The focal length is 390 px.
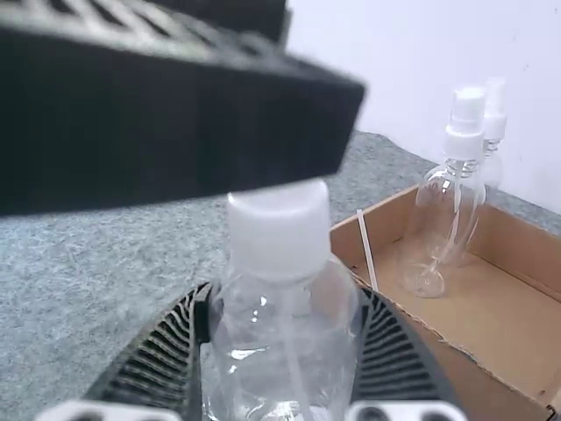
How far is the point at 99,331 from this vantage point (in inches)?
9.83

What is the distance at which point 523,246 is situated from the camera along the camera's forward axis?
31.0 centimetres

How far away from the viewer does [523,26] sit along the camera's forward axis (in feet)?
1.269

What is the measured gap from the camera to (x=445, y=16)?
43.5 centimetres

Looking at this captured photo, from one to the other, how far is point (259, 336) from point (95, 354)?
188mm

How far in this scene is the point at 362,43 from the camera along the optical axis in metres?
0.519

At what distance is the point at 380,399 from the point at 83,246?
294mm

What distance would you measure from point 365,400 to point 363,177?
38.0 cm

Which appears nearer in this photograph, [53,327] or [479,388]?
[479,388]

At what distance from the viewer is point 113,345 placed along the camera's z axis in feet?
0.796

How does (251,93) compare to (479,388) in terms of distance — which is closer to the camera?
(251,93)

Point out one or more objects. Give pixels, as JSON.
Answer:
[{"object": "clear bottle", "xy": [280, 324]}]

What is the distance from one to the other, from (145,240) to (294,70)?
0.926 ft

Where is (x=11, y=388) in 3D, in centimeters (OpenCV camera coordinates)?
(-15.2, 9.7, 21.4)

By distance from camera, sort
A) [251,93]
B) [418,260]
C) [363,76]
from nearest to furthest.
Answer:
[251,93], [418,260], [363,76]

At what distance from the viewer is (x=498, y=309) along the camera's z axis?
294 millimetres

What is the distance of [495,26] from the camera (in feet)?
1.327

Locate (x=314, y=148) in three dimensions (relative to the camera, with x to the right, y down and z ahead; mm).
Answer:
(5, -13, 85)
